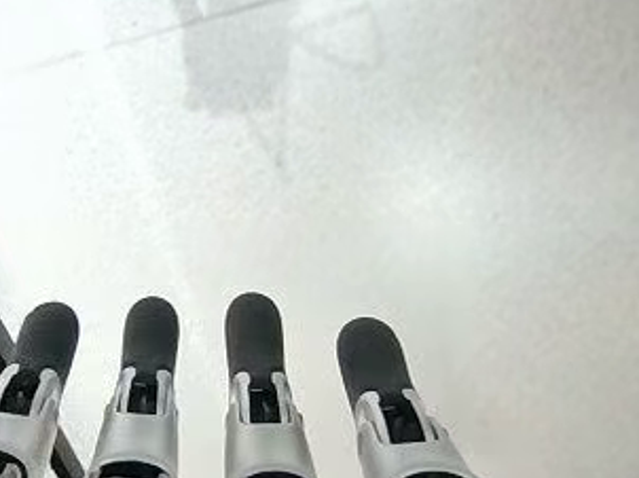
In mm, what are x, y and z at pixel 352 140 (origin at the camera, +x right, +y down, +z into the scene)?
(18, -62, 434)

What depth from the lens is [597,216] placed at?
0.475 m

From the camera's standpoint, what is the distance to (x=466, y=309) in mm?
498

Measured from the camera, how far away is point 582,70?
43.0 cm

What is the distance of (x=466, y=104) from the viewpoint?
1.411 feet

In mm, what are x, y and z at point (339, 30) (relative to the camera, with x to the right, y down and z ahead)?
(8, -120, 403)

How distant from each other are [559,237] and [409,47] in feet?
0.551

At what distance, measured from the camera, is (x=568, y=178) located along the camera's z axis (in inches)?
18.12

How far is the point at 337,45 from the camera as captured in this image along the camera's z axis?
40.6 cm

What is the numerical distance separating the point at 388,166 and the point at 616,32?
13.5 cm

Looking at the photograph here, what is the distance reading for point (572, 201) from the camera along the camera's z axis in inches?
18.45

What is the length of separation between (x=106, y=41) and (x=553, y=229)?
0.315 metres

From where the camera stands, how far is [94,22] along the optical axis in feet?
1.247

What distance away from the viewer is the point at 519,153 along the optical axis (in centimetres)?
44.9

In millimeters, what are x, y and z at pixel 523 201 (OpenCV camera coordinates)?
(126, -21, 465)

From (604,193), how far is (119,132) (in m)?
0.312
